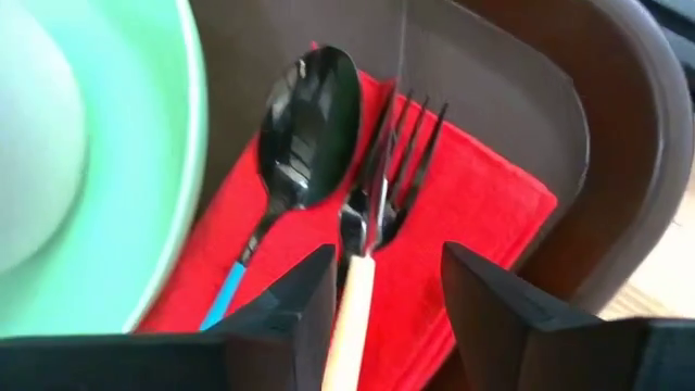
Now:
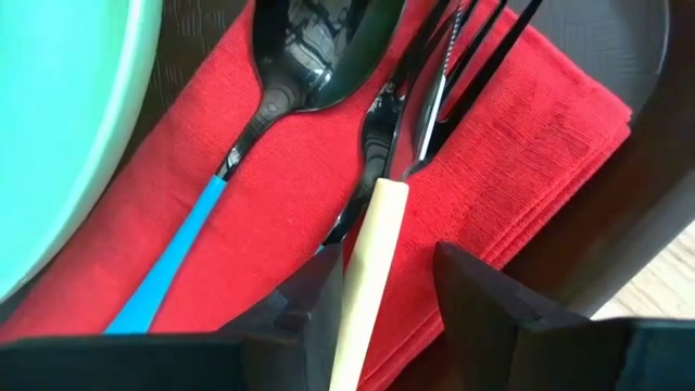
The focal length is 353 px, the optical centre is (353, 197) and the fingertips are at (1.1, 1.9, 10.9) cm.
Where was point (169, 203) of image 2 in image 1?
[206, 285]
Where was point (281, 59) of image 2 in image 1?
[276, 176]
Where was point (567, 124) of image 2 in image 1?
[499, 203]
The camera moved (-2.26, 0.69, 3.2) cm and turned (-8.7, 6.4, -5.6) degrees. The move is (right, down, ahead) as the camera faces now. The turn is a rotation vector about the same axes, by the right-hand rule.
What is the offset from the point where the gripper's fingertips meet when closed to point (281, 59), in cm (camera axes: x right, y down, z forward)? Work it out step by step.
Same point in image 1: (276, 176)
Lens distortion: small
With the camera's turn undone = (276, 176) rotated by (8.7, -6.4, 5.6) degrees = (236, 110)
Shift in y = 110 − 59 = 51 px
Pixels from centre = 110 − 197 = -87 px
Depth = (focal length × move down − pixels from centre × move ahead) ÷ shift = (353 × 0.69 − (-87) × 3.2) ÷ 51 = (243.57 − (-278.4)) ÷ 51 = 521.97 ÷ 51 = 10.2 cm
Right of the camera = (x − centre x) × depth ÷ focal length = (281 − 353) × 10.2 ÷ 353 = -2.1 cm
Down from the camera = (y − centre y) × depth ÷ focal length = (59 − 197) × 10.2 ÷ 353 = -4.0 cm
From the fingertips = (right, down, depth) − fingertips = (-2.1, -4.0, 10.2) − (1.1, 1.9, 10.9) = (-3.2, -5.9, -0.7) cm
Between the fingers? no
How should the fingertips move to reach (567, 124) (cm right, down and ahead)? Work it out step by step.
Same point in image 1: (499, 203)
Lens distortion: small
With the camera's turn undone = (499, 203) rotated by (8.7, -6.4, 5.6) degrees = (457, 162)
Shift in x = 457 − 567 = -110 px
Pixels from centre = 457 − 353 = 104 px
Depth = (focal length × move right − pixels from centre × move ahead) ÷ shift = (353 × (-2.26) − 104 × 3.2) ÷ (-110) = (-797.78 − 332.8) ÷ (-110) = -1130.58 ÷ (-110) = 10.3 cm
Right of the camera = (x − centre x) × depth ÷ focal length = (567 − 353) × 10.3 ÷ 353 = 6.2 cm
Down from the camera = (y − centre y) × depth ÷ focal length = (124 − 197) × 10.3 ÷ 353 = -2.1 cm
From the fingertips = (right, down, depth) − fingertips = (6.2, -2.1, 10.3) − (1.1, 1.9, 10.9) = (5.1, -4.0, -0.6) cm
Between the fingers? no
